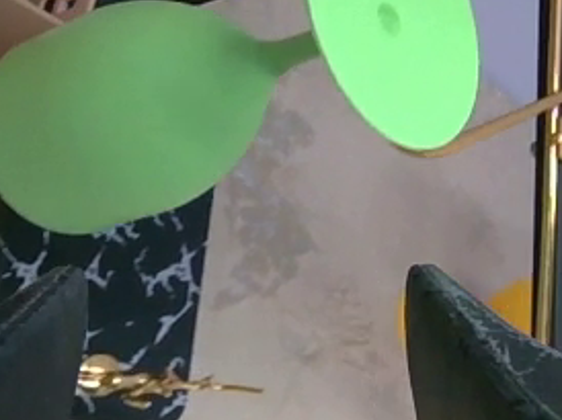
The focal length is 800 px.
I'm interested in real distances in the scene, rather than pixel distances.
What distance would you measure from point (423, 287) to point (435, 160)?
25.74 inches

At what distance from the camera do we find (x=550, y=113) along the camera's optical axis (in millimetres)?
291

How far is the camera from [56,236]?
1.415 feet

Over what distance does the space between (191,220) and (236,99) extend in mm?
258

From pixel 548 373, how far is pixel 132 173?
0.634ft

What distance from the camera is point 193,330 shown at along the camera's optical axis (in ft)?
1.65

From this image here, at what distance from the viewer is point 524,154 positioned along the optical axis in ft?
3.04

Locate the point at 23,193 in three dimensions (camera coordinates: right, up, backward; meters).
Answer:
(-0.096, 0.006, -0.298)

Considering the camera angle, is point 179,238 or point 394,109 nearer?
point 394,109

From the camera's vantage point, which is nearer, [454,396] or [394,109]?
[454,396]

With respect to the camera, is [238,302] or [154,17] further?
[238,302]

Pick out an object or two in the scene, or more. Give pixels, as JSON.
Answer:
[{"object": "green glass", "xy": [126, 111]}]

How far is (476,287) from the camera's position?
813 mm

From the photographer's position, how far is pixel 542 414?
8.1 centimetres

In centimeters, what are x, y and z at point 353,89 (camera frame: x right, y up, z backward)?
(1.8, 2.9, -19.2)

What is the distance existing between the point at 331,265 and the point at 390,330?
98mm

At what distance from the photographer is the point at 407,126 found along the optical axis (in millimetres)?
206

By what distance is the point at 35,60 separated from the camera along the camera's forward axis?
11.08 inches
